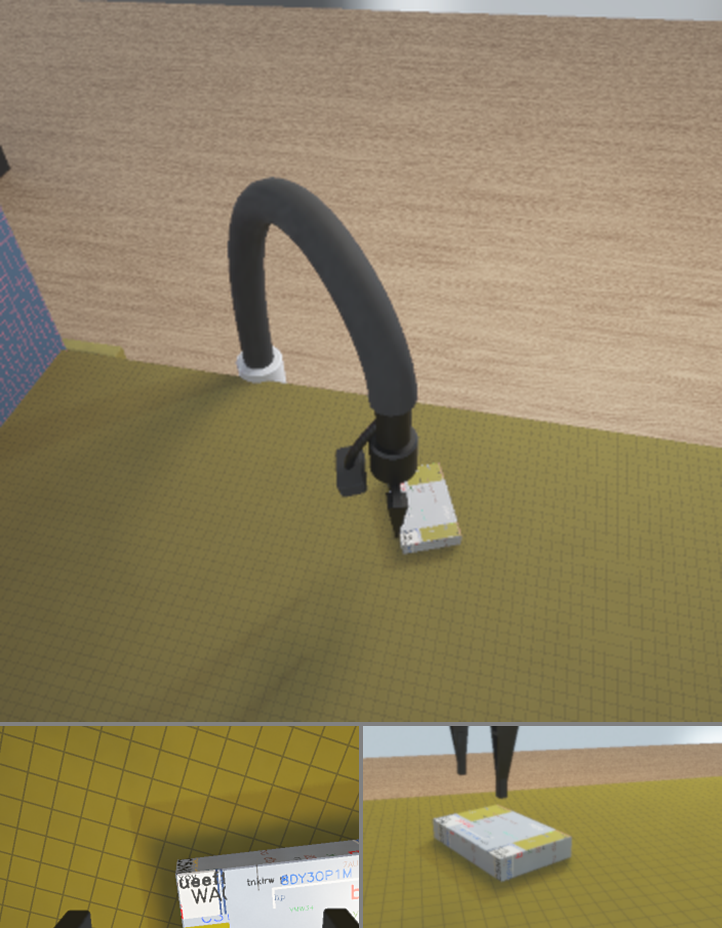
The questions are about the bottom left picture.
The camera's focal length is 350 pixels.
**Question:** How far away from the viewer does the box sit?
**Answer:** about 18.7 cm

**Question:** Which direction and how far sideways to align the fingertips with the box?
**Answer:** 4.0 cm right

